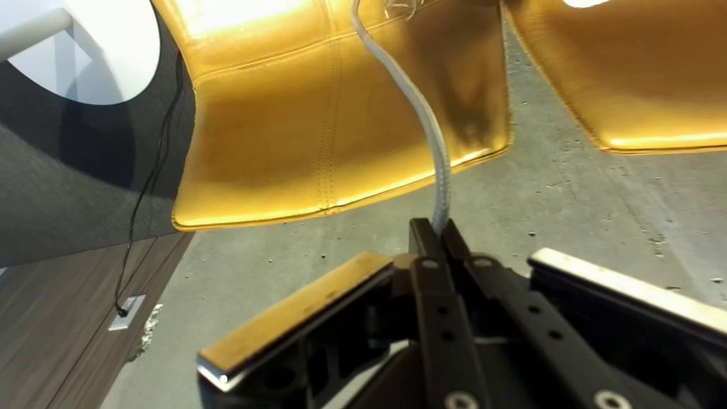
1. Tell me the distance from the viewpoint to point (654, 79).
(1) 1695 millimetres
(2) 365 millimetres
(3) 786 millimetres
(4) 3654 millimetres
2
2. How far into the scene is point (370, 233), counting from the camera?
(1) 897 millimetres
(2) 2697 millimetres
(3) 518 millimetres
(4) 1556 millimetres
3
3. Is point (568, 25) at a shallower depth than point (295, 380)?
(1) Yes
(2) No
2
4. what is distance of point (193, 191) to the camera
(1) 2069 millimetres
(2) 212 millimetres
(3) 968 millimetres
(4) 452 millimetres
4
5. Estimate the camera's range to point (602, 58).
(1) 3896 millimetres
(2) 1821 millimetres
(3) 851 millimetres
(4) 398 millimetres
4
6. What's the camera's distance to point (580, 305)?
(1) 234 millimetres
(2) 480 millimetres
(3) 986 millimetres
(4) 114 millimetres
4
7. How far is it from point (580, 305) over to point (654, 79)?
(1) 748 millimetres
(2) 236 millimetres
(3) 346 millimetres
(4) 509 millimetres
3
